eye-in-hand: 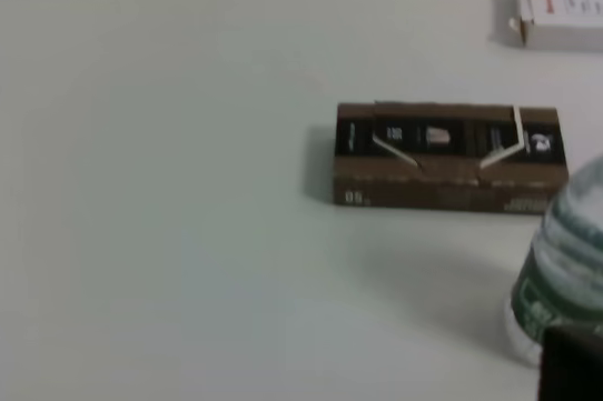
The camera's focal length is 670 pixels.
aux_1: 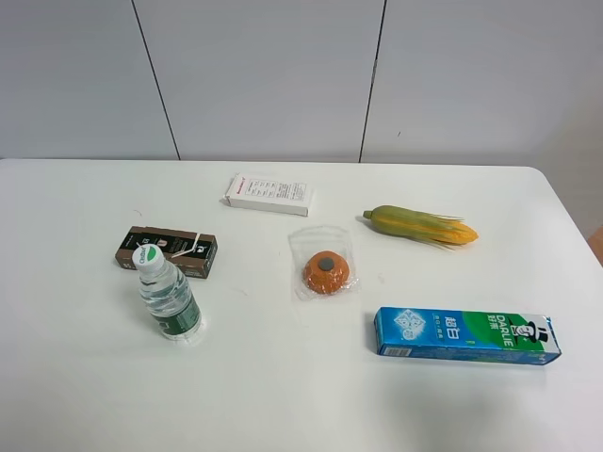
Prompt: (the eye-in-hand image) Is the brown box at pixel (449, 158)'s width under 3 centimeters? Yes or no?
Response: no

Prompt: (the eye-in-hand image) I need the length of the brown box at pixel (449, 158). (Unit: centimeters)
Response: 15.0 centimeters

